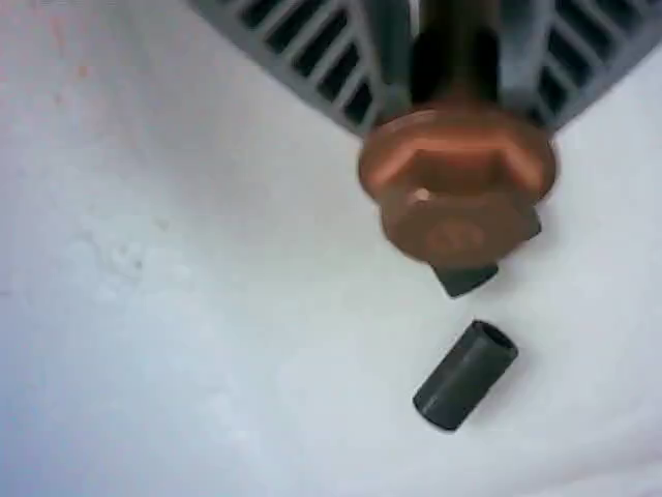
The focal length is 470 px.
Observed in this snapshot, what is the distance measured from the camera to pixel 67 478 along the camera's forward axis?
27.1 centimetres

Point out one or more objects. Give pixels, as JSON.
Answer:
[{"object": "copper bolt", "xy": [455, 197]}]
